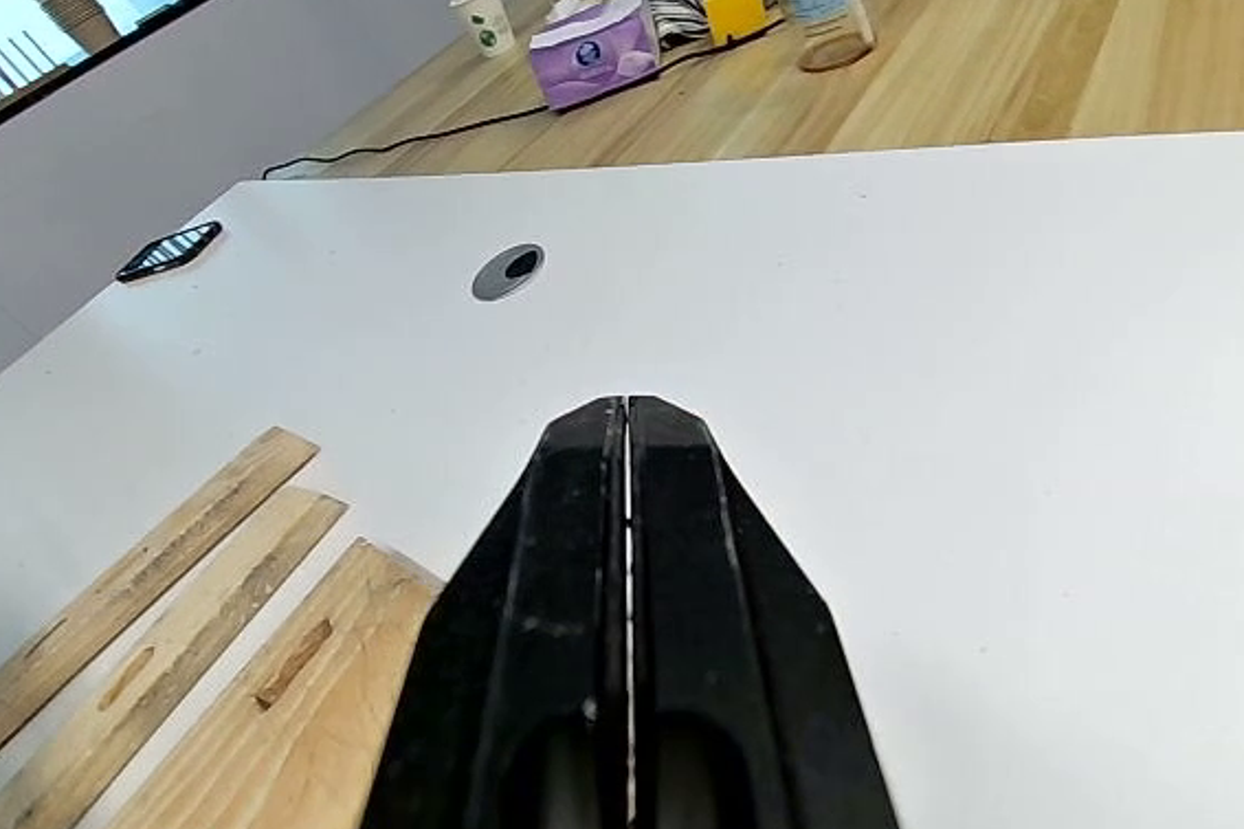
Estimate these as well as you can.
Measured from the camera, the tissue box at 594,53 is 0.654 m away.
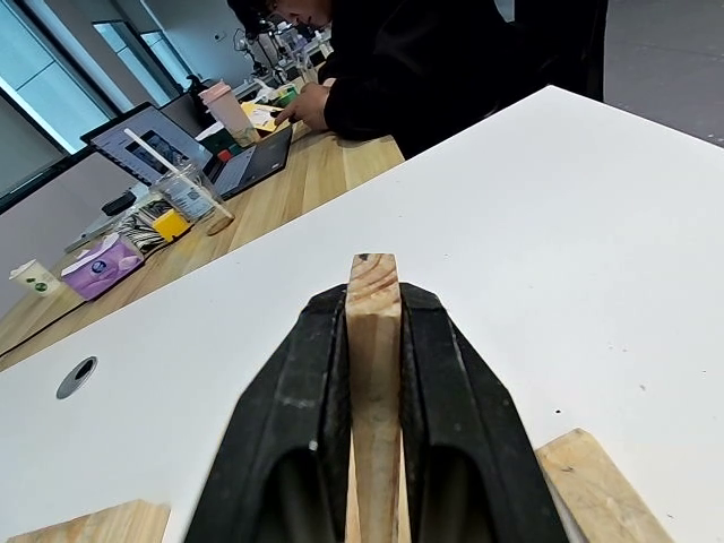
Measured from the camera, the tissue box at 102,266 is 0.673 m away.
